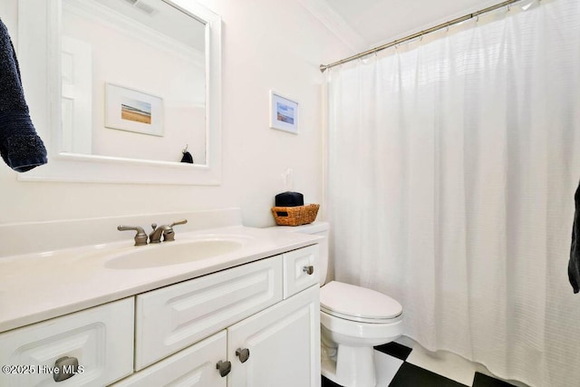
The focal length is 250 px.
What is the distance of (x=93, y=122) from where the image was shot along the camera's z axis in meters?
0.89

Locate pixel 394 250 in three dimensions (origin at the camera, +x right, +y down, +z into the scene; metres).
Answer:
(0.66, 0.36, 1.55)

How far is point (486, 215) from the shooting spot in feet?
4.17

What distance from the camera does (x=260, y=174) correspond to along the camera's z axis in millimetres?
1443

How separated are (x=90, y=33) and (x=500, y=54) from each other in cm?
180

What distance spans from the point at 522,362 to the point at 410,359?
1.70ft

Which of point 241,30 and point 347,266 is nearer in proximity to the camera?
point 241,30

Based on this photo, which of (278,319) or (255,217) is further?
(255,217)

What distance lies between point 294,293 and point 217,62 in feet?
3.69

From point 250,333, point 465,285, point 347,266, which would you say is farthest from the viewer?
point 347,266

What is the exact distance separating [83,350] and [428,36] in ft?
6.38

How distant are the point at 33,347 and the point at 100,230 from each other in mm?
543

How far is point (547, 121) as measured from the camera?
1115mm

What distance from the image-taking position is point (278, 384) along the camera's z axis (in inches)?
31.9

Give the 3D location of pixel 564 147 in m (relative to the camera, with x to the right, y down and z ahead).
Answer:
(1.21, -0.20, 1.09)

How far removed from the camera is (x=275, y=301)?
0.81 m

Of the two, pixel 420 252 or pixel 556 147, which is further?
pixel 420 252

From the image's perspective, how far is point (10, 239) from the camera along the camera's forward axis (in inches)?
27.8

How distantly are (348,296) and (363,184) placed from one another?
2.38ft

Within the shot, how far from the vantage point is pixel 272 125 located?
1500 mm

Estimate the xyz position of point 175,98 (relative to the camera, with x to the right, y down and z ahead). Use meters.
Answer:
(-0.51, -0.43, 1.10)

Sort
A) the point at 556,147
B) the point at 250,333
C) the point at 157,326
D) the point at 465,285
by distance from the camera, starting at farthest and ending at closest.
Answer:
the point at 465,285
the point at 556,147
the point at 250,333
the point at 157,326

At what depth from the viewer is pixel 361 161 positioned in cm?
168
